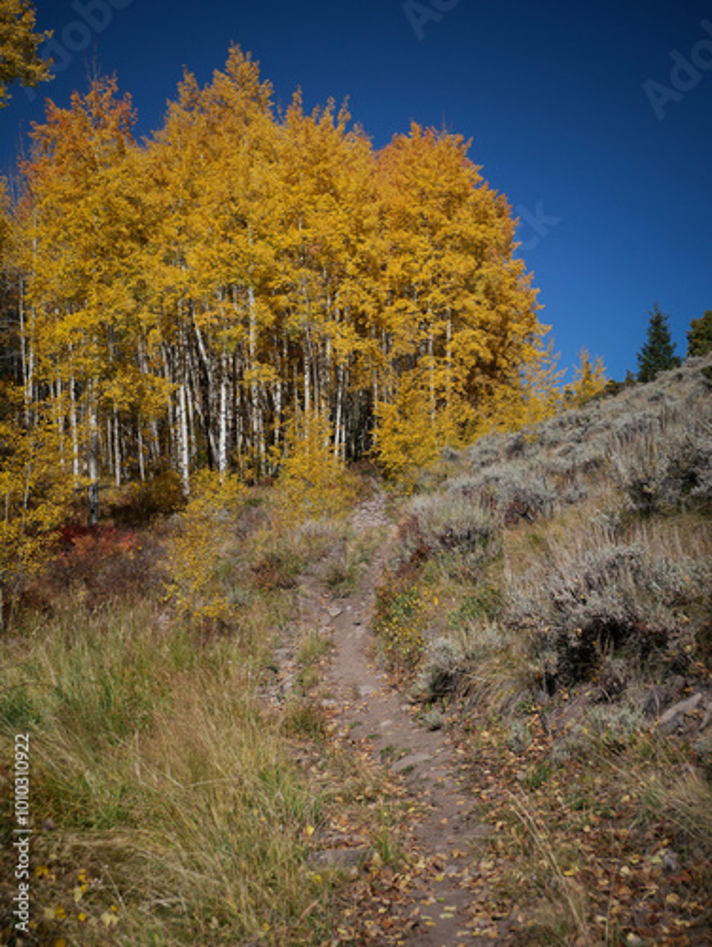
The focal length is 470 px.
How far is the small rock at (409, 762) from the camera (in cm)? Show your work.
Opposite edges: (392, 771), (429, 753)
Physical size ~ 37.4 cm
Size in the image = sqrt((429 - 392)**2 + (771 - 753)**2) = 41 px
Depth = focal length * physical size / size in the image = 470 * 37.4 / 41 = 428.7 cm
